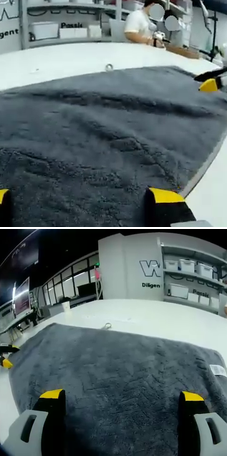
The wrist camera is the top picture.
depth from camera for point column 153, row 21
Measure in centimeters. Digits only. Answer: 150.4
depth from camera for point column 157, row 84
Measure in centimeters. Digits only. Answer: 35.7
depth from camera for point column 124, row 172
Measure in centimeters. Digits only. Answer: 13.5
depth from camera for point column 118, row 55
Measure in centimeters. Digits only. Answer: 64.1
